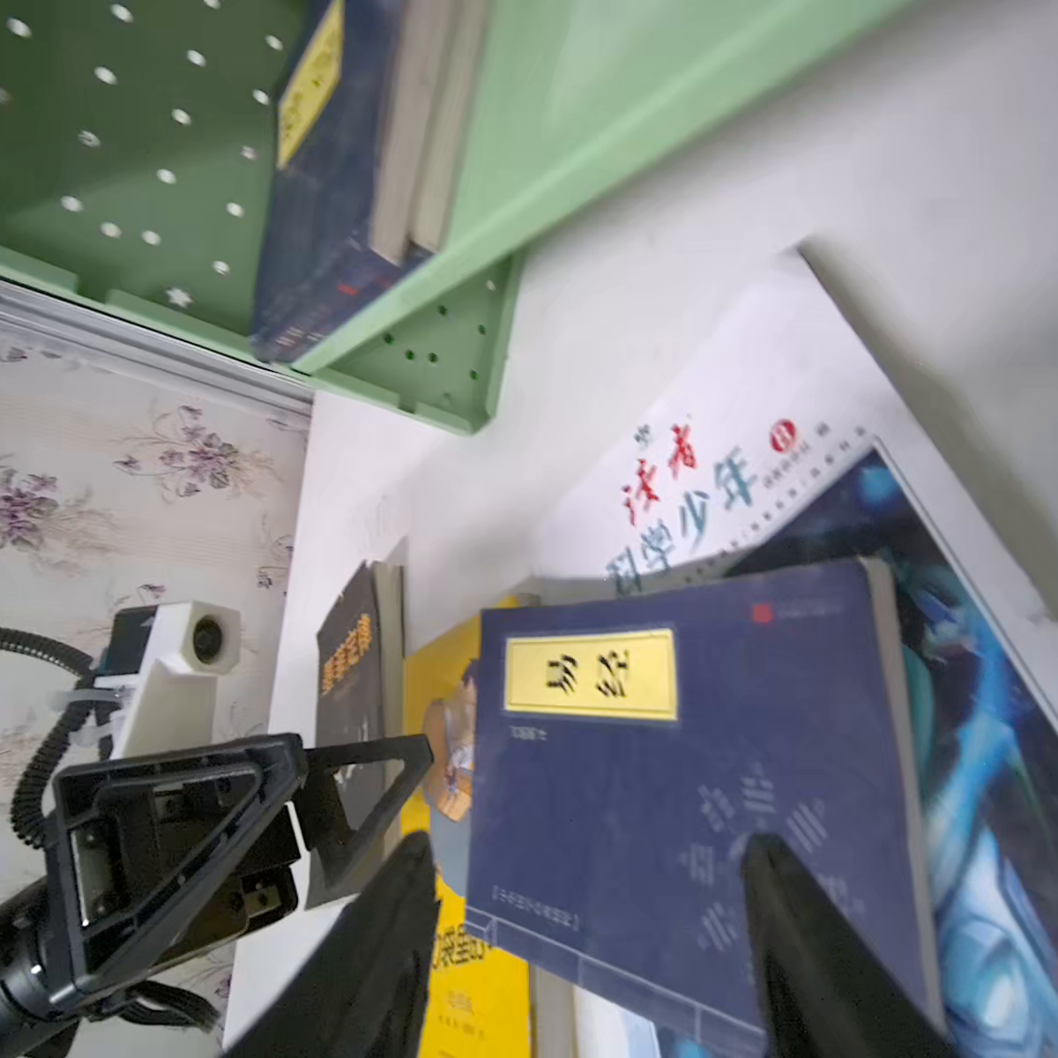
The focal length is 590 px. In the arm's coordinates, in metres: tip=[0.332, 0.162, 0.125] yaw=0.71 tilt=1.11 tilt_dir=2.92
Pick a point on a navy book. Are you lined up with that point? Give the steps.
Navy book: pixel (690, 718)
Where the gripper would land if it went straight down: (870, 815)
Gap right in the picture ≈ -0.058 m
Gap up in the picture ≈ 0.025 m
Picture right, in the arm's axes = (cos(yaw), sin(yaw)) = (cos(0.71), sin(0.71)) = (0.758, 0.652)
Picture up, in the arm's axes = (-sin(yaw), cos(yaw)) = (-0.652, 0.758)
Move = gap right × picture right + gap up × picture up = -0.058 × (0.758, 0.652) + 0.025 × (-0.652, 0.758) = (-0.060, -0.019) m
Goal = tip + move = (0.332, 0.162) + (-0.060, -0.019) = (0.272, 0.143) m
Distance to move = √((-0.060)² + (-0.019)²) = 0.063 m
Lined up (within 0.02 m)? 0.063 ≥ 0.02, so no
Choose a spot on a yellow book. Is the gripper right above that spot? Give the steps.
Yellow book: pixel (479, 979)
Where the gripper would land if it went straight down: (870, 815)
Gap right in the picture ≈ -0.193 m
Gap up in the picture ≈ -0.078 m
Picture right, in the arm's axes = (cos(yaw), sin(yaw)) = (cos(0.71), sin(0.71)) = (0.758, 0.652)
Picture up, in the arm's axes = (-sin(yaw), cos(yaw)) = (-0.652, 0.758)
Move = gap right × picture right + gap up × picture up = -0.193 × (0.758, 0.652) + (-0.078) × (-0.652, 0.758) = (-0.095, -0.185) m
Goal = tip + move = (0.332, 0.162) + (-0.095, -0.185) = (0.237, -0.023) m
Distance to move = √((-0.095)² + (-0.185)²) = 0.208 m
Lined up (within 0.02 m)? 0.208 ≥ 0.02, so no
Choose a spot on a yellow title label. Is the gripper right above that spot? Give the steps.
Yellow title label: pixel (608, 674)
Where the gripper would land if it went straight down: (870, 815)
Gap right in the picture ≈ -0.097 m
Gap up in the picture ≈ 0.042 m
Picture right, in the arm's axes = (cos(yaw), sin(yaw)) = (cos(0.71), sin(0.71)) = (0.758, 0.652)
Picture up, in the arm's axes = (-sin(yaw), cos(yaw)) = (-0.652, 0.758)
Move = gap right × picture right + gap up × picture up = -0.097 × (0.758, 0.652) + 0.042 × (-0.652, 0.758) = (-0.101, -0.031) m
Goal = tip + move = (0.332, 0.162) + (-0.101, -0.031) = (0.231, 0.131) m
Distance to move = √((-0.101)² + (-0.031)²) = 0.106 m
Lined up (within 0.02 m)? 0.106 ≥ 0.02, so no
